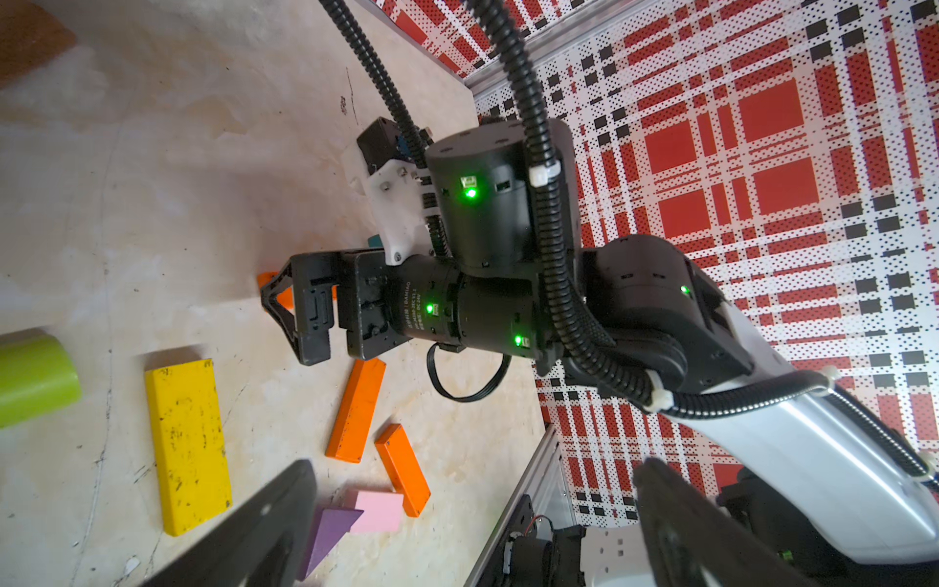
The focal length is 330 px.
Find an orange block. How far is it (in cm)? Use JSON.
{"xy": [392, 445], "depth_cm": 32.8}
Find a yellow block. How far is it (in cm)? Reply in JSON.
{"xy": [181, 386], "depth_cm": 19.5}
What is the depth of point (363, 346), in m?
0.206
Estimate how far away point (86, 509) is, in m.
0.167
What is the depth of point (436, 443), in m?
0.403
